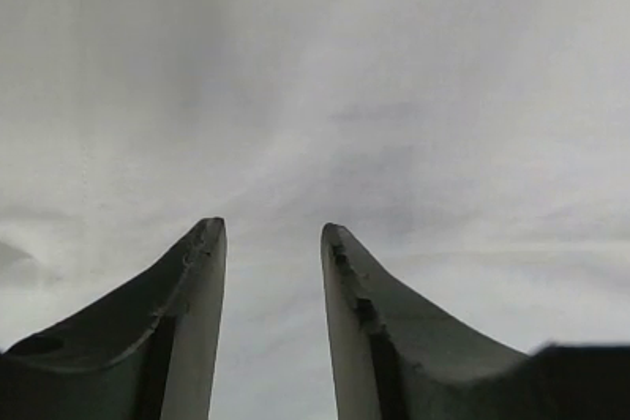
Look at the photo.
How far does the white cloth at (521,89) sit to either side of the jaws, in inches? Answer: 3.2 in to the right
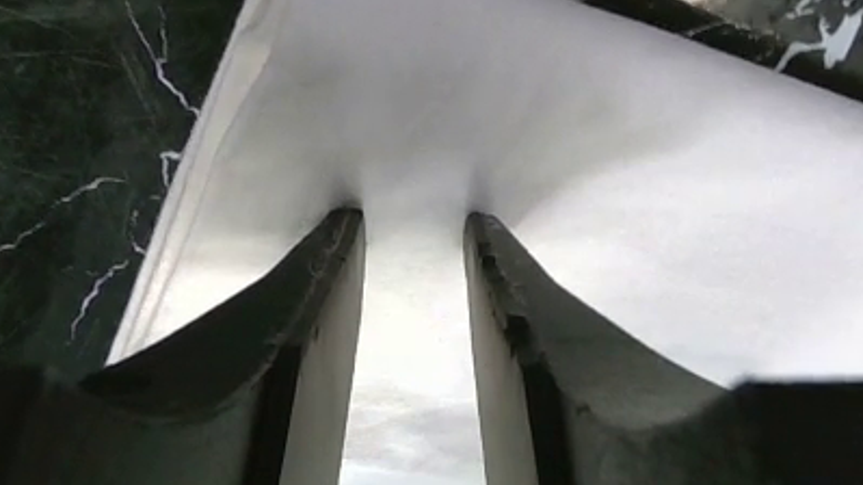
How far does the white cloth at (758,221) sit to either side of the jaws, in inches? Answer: 2.6 in to the right
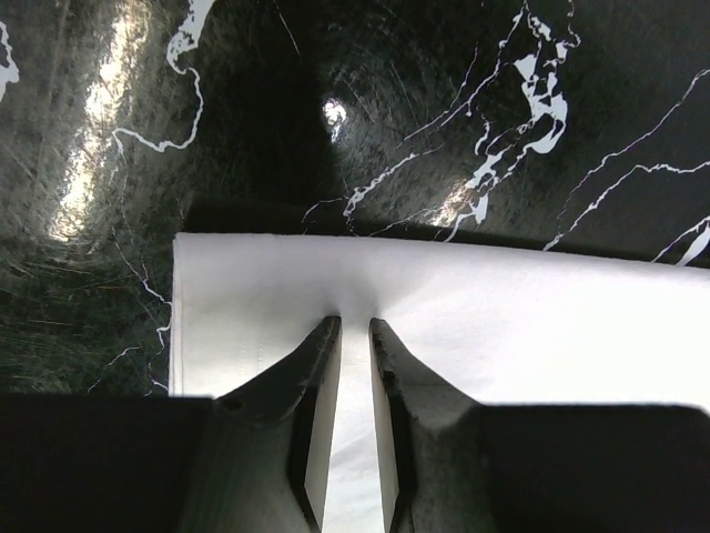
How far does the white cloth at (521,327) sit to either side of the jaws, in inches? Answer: 2.7 in to the right
